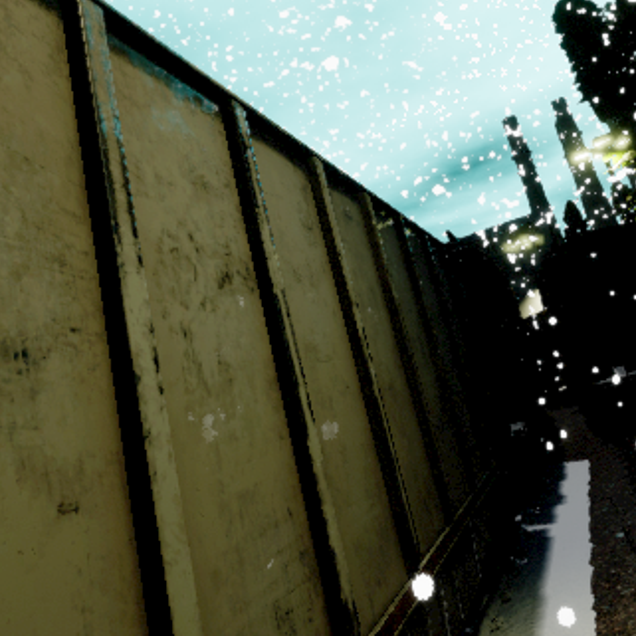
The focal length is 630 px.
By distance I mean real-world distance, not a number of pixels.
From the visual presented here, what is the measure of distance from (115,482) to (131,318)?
1.65 feet

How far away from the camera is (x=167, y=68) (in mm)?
3070

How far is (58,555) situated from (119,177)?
121 cm

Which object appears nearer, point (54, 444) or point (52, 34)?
point (54, 444)

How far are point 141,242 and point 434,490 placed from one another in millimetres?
3518

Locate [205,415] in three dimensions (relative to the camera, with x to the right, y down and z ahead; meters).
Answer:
(-0.41, 0.34, 2.67)

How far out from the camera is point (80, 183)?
2.33 metres

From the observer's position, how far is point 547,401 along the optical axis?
34.2m

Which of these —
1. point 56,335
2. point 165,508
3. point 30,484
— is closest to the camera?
point 30,484

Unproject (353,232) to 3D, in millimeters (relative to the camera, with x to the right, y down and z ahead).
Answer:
(309, -724, 5209)

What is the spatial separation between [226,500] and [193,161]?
151cm

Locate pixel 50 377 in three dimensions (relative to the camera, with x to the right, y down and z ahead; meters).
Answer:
(-0.75, 0.14, 2.03)

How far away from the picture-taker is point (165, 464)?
2261 millimetres

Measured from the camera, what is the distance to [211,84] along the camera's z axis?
3.29 meters

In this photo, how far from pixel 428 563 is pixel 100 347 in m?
3.11

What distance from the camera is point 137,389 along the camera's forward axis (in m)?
2.22

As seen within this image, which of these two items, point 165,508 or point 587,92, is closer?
point 165,508

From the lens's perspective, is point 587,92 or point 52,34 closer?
point 52,34

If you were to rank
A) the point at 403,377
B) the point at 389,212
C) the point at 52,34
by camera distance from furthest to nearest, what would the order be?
1. the point at 389,212
2. the point at 403,377
3. the point at 52,34

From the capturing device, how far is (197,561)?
95.5 inches

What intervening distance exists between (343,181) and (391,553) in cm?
278

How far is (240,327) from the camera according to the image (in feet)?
10.2

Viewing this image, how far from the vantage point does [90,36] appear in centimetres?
244
